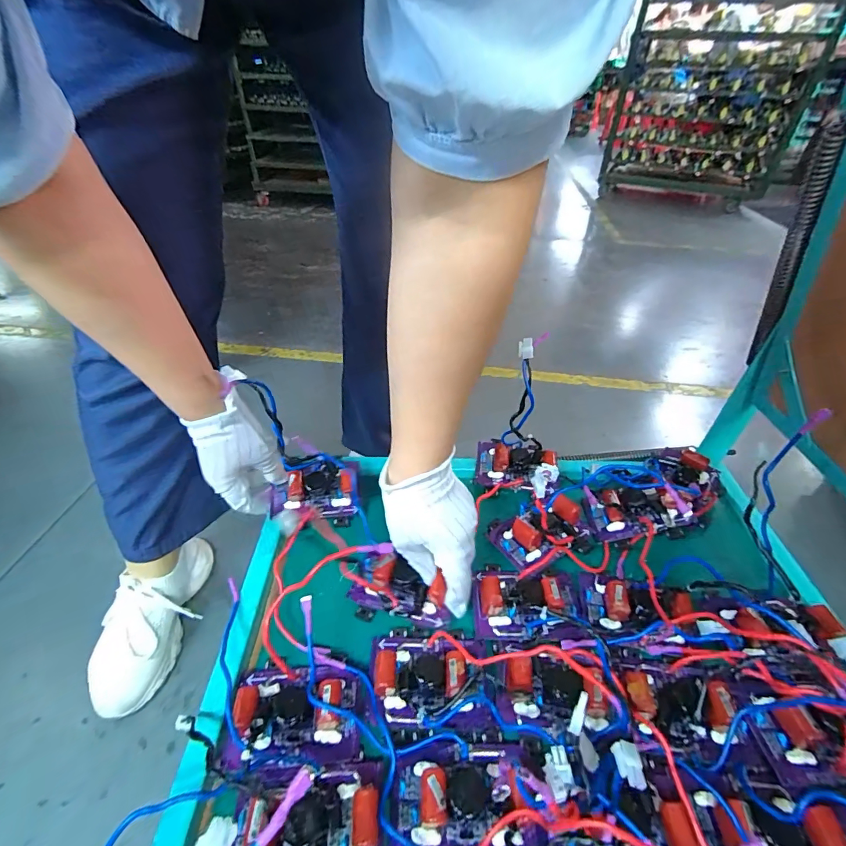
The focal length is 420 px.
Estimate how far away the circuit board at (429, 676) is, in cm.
34.3
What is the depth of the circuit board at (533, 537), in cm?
44.1
